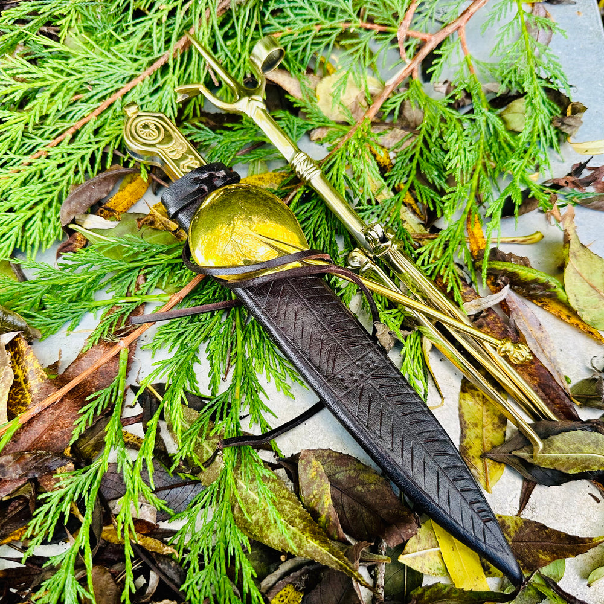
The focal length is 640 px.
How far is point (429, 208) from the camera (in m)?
0.28
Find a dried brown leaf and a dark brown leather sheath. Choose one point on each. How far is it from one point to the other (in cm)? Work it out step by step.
Dried brown leaf: at (529, 367), depth ≈ 25.1 cm
Dark brown leather sheath: at (361, 387), depth ≈ 23.3 cm
Offset across the image ≈ 6.8 cm
Depth offset = 25.1 - 23.3 = 1.8 cm
Straight-line distance = √(offset across the image² + depth offset²) = √(6.8² + 1.8²) = 7.0 cm
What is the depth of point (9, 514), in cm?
23.4
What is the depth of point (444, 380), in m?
0.26
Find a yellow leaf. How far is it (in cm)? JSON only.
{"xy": [479, 434], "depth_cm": 24.6}
